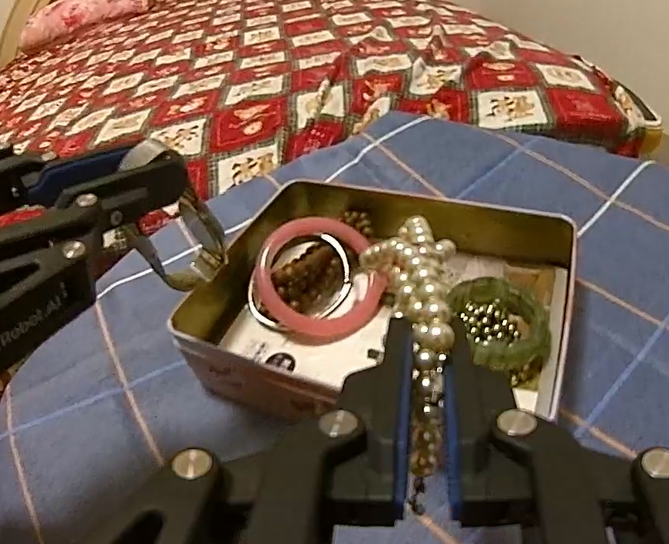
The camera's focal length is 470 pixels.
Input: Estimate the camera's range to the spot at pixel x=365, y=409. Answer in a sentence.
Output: It's 8.7 centimetres away.
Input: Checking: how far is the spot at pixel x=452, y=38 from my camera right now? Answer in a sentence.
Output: Its depth is about 67.0 centimetres.
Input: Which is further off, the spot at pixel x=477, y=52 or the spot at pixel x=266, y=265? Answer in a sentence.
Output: It's the spot at pixel x=477, y=52.
